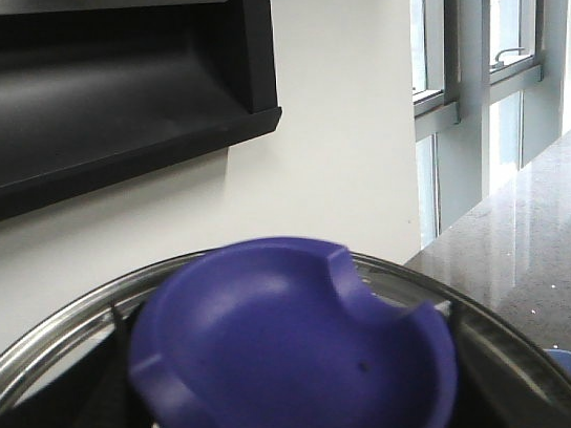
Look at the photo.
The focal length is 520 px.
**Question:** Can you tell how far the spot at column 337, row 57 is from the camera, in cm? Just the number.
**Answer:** 62.3

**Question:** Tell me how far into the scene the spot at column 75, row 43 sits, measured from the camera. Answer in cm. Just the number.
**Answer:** 38.3

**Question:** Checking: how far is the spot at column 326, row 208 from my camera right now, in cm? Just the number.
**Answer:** 66.4

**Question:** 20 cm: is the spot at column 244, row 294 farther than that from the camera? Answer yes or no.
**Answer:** no

